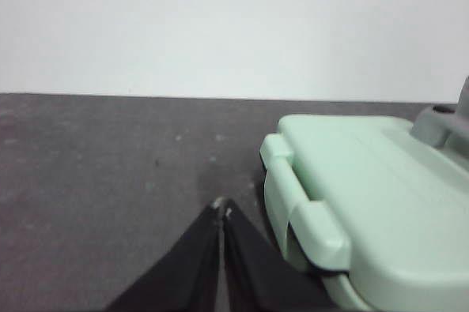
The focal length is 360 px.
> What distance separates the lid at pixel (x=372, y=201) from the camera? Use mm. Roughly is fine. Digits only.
267
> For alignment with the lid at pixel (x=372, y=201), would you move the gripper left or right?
right
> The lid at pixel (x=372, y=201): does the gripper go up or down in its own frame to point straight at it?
down
